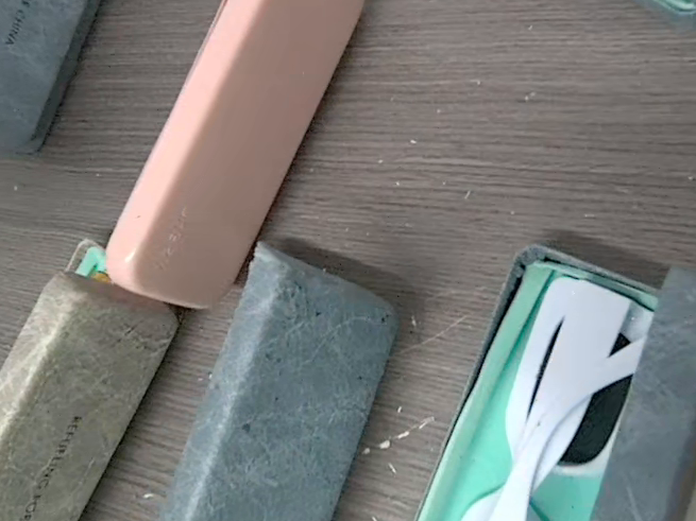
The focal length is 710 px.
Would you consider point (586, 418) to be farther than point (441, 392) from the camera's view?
No

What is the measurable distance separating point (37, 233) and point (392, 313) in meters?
0.249

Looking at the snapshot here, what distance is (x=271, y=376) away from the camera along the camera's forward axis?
9.70 inches

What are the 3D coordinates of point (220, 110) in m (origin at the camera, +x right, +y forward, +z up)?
(-0.049, 0.278, 0.055)

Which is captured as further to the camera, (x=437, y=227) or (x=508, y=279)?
(x=437, y=227)

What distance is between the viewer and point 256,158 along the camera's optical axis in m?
0.307

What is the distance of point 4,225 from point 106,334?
17.9 cm

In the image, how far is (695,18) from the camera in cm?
26.3

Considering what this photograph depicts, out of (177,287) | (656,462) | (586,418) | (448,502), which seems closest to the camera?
(656,462)

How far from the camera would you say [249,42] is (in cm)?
27.3

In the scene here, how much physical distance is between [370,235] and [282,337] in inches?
3.56

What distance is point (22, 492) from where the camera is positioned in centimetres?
30.7

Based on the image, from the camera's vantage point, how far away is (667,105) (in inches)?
10.62

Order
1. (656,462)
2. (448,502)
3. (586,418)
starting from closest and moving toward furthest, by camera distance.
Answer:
(656,462) < (586,418) < (448,502)

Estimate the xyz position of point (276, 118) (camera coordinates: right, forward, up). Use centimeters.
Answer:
(-3.0, 30.6, 5.8)

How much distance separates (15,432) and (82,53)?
0.235 meters

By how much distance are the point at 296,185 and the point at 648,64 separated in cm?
16.6

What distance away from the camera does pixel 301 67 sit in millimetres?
304

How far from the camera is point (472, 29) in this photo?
317 millimetres

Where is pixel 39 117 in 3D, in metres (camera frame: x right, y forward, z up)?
(-0.170, 0.406, 0.076)

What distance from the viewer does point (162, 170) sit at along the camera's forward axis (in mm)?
274

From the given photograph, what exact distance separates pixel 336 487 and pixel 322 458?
15mm
